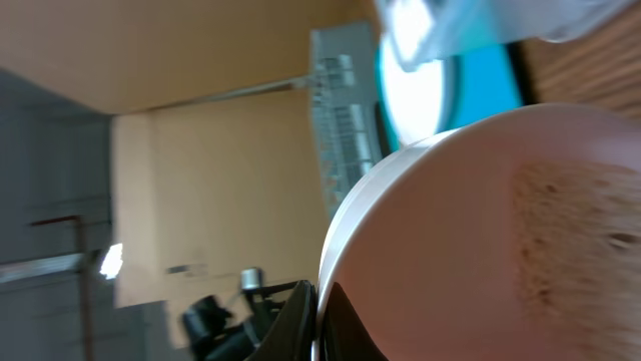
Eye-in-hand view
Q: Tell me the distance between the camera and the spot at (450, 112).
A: 34.6 cm
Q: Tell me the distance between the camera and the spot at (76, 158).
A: 299.6 cm
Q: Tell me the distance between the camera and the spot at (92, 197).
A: 300.3 cm
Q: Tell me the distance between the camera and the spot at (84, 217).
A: 298.6 cm
